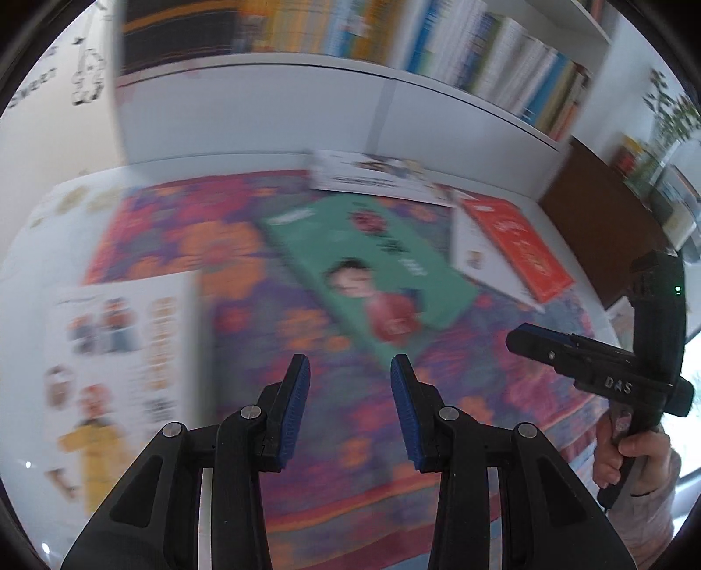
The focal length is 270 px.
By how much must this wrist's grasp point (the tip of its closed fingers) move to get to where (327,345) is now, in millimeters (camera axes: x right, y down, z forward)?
(-18, 13, 102)

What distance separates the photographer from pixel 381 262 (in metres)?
0.303

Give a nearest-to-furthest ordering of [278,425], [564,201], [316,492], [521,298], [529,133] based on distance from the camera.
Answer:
[278,425], [316,492], [521,298], [529,133], [564,201]

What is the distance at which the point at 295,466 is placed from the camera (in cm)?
16.8

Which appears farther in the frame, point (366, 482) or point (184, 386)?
point (366, 482)

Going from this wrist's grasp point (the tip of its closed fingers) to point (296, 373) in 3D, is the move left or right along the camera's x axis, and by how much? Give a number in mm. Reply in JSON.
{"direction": "left", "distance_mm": 20}

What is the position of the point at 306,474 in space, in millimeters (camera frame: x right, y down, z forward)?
(-31, 137, 166)

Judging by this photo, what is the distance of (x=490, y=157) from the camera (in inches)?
19.04

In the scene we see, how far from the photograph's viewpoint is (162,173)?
34.6 cm

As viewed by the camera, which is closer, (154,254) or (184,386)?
(184,386)

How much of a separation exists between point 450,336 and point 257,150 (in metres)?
0.430

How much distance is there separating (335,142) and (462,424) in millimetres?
484

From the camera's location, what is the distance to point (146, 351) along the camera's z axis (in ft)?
0.490

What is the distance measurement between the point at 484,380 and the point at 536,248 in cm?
31.0

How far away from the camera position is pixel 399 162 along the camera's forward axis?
485mm

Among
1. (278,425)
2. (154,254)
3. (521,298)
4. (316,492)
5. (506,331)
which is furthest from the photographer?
(521,298)

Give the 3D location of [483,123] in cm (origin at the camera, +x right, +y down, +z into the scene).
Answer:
(27.2, -33.8, 41.4)

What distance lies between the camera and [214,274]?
248 mm

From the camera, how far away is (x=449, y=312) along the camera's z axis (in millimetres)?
284

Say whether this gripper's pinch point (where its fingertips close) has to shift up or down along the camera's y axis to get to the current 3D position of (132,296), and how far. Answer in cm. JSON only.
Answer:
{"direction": "up", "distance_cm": 3.1}

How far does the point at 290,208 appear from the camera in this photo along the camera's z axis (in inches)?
12.80

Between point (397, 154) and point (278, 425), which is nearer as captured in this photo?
point (278, 425)

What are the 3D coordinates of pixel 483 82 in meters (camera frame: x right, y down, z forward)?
(0.277, -0.427, 0.371)

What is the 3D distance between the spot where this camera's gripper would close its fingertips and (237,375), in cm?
11.7

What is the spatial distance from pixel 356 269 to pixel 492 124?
44.5 cm

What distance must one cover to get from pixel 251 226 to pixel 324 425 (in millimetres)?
228

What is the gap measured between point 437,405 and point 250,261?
0.778 ft
